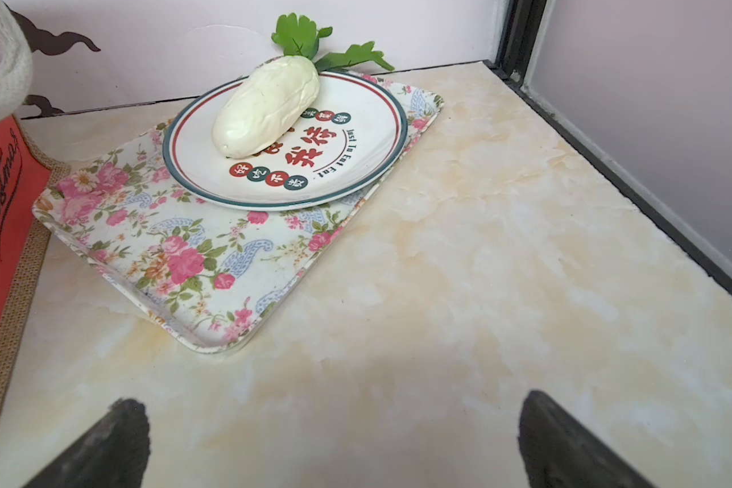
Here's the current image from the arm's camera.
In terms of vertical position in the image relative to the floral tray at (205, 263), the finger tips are further down.
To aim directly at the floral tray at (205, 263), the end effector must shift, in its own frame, down.
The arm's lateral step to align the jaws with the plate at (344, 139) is 8 mm right.
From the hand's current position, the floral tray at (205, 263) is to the left.
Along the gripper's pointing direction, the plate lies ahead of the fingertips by 258 mm.
